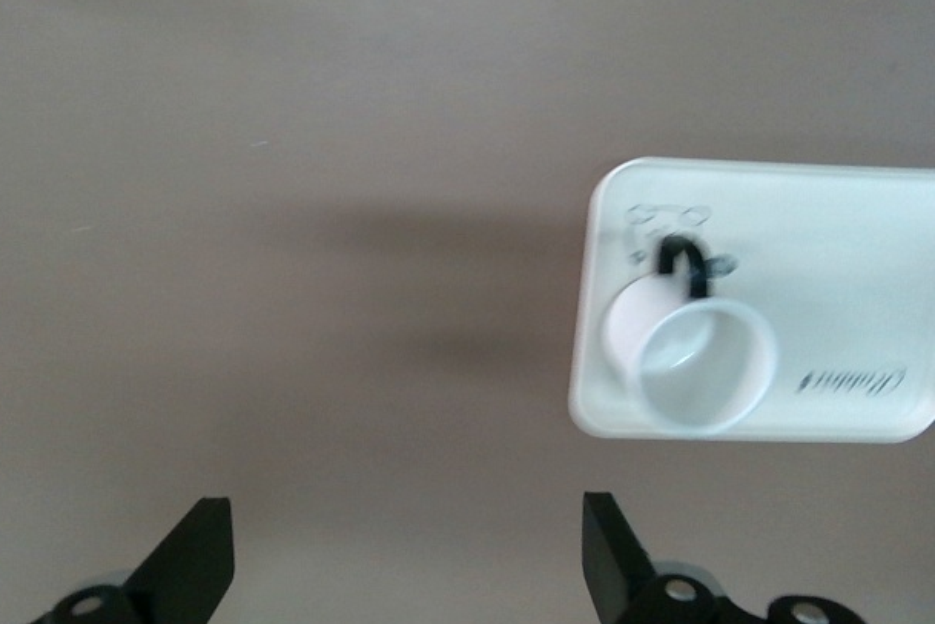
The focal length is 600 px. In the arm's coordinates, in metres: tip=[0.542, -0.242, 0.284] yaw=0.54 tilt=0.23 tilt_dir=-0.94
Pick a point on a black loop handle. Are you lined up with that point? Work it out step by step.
Black loop handle: at (674, 245)
Going straight down, the gripper lands at: (425, 247)
Error right in the picture ≈ 0.180 m
Error up in the picture ≈ 0.001 m
Picture right, in the arm's axes = (cos(yaw), sin(yaw)) = (cos(0.54), sin(0.54)) = (0.858, 0.514)
Picture up, in the arm's axes = (-sin(yaw), cos(yaw)) = (-0.514, 0.858)
Move = error right × picture right + error up × picture up = 0.180 × (0.858, 0.514) + 0.001 × (-0.514, 0.858) = (0.154, 0.093) m
Target = tip + move = (0.542, -0.242) + (0.154, 0.093) = (0.696, -0.149) m
Distance to move = √(0.154² + 0.093²) = 0.180 m
Lined up (within 0.02 m)? 0.180 ≥ 0.02, so no
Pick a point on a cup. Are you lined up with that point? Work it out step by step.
Cup: at (694, 354)
Going straight down, the gripper lands at: (425, 247)
Error right in the picture ≈ 0.204 m
Error up in the picture ≈ -0.085 m
Picture right, in the arm's axes = (cos(yaw), sin(yaw)) = (cos(0.54), sin(0.54)) = (0.858, 0.514)
Picture up, in the arm's axes = (-sin(yaw), cos(yaw)) = (-0.514, 0.858)
Move = error right × picture right + error up × picture up = 0.204 × (0.858, 0.514) + (-0.085) × (-0.514, 0.858) = (0.219, 0.032) m
Target = tip + move = (0.542, -0.242) + (0.219, 0.032) = (0.761, -0.210) m
Distance to move = √(0.219² + 0.032²) = 0.221 m
Lined up (within 0.02 m)? 0.221 ≥ 0.02, so no
